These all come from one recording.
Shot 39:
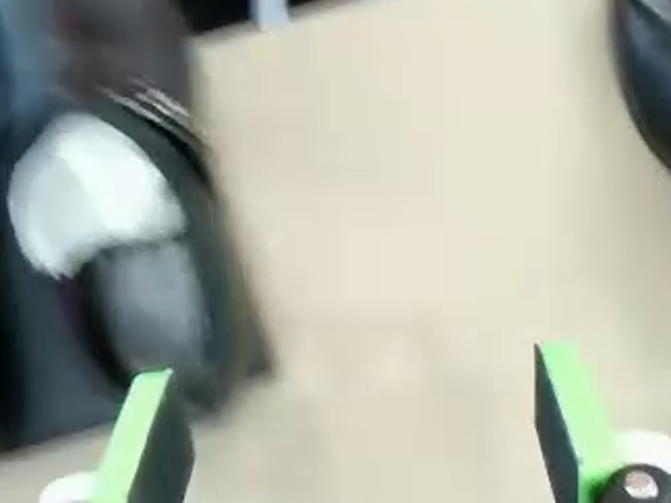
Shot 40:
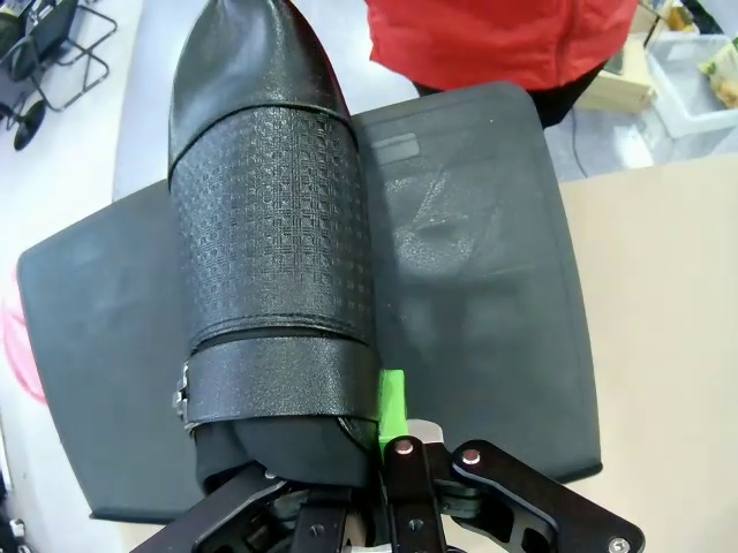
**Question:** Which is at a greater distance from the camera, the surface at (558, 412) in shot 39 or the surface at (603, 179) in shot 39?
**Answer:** The surface at (603, 179) in shot 39.

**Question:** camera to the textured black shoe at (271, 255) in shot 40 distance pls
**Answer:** 112 mm.

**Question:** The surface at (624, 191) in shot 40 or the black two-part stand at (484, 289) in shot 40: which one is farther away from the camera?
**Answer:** The surface at (624, 191) in shot 40.

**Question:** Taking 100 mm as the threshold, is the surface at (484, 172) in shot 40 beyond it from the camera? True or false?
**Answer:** True.

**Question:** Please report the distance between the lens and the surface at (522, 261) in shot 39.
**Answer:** 422 mm.

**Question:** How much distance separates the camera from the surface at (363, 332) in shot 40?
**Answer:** 120 mm.

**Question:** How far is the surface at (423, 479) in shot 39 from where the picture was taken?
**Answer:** 394 mm.

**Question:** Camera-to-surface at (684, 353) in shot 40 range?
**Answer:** 278 mm.

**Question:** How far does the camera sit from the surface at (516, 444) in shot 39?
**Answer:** 398 mm.

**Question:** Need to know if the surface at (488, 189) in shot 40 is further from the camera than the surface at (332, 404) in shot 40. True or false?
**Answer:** True.

